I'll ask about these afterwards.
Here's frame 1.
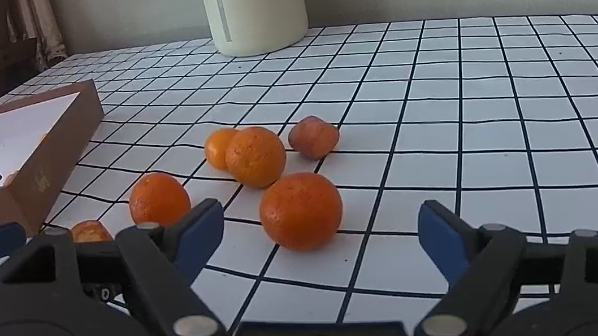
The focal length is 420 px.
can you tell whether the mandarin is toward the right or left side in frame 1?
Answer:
left
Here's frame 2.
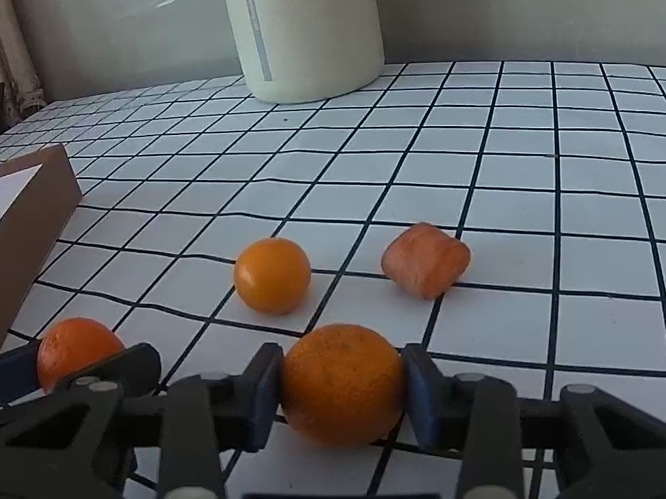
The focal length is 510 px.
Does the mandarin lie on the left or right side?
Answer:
left
